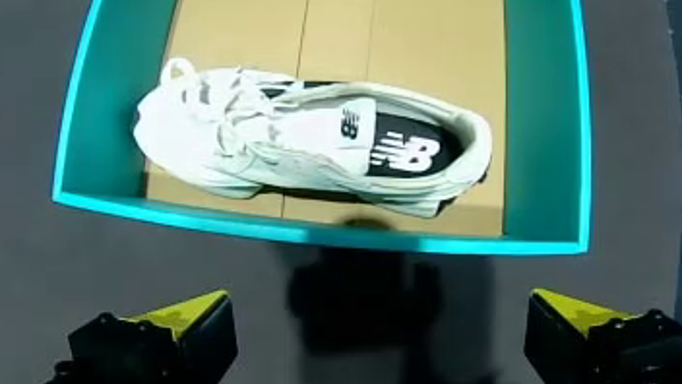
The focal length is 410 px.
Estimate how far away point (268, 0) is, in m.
0.388
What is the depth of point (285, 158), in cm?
26.9
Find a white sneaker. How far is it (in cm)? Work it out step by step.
Location: (316, 142)
Edges: (305, 193), (319, 83)
Size in pixels = √((319 − 305)² + (193 − 83)²) = 111 px
True size ≈ 7.8 cm
Depth = focal length × true size / size in pixels = 410 × 7.8 / 111 = 28.8 cm
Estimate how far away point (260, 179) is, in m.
0.290
